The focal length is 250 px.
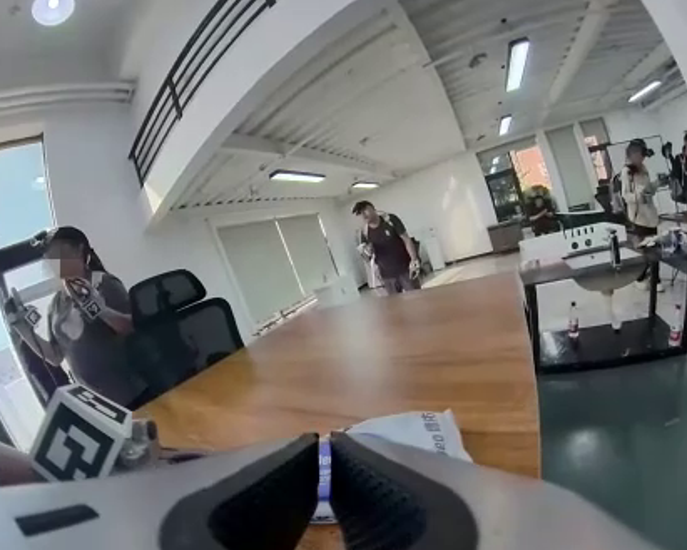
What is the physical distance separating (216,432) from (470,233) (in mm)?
6218

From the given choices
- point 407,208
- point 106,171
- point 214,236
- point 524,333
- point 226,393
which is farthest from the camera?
point 407,208

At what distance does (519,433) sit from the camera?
213mm

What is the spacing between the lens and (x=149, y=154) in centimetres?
283.9

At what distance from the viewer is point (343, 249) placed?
704.6cm

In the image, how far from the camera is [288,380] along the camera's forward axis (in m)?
0.547

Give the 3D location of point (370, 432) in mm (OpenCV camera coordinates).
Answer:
(33, 177, 253)

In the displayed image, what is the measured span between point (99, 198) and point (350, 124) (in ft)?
12.031

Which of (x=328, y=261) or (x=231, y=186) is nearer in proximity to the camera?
(x=231, y=186)

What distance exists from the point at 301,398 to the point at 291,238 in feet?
17.881

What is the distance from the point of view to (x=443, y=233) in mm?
5904

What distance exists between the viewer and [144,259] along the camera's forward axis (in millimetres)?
3076

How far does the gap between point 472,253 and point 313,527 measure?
249.10 inches

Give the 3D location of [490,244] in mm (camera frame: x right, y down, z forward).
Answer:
(3309, -734, 5381)

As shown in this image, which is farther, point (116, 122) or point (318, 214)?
point (318, 214)

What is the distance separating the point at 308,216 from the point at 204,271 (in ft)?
10.215

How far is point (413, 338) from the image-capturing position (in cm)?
56.4

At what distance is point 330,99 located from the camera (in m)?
2.522

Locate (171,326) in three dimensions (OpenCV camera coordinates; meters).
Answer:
(-0.745, 0.210, 0.935)

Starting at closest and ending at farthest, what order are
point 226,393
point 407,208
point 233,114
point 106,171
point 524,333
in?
1. point 524,333
2. point 226,393
3. point 233,114
4. point 106,171
5. point 407,208

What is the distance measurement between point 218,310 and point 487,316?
1101mm

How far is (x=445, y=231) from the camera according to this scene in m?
5.879

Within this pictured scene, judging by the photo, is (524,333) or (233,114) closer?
(524,333)
